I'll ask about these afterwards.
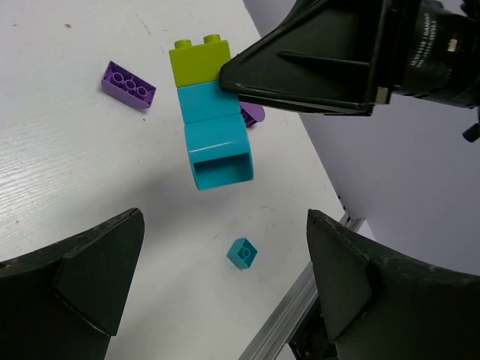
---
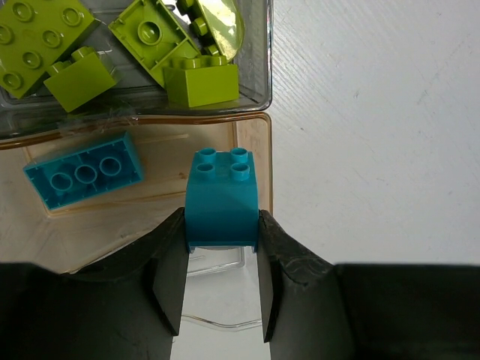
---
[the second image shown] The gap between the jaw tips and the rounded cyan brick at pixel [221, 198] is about 23 millimeters.
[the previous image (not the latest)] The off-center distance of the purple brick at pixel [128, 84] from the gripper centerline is 130 millimeters left.
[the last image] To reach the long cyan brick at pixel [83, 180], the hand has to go left.
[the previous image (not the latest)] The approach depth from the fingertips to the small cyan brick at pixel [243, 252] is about 109 millimeters.
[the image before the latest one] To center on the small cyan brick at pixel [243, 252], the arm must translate right.
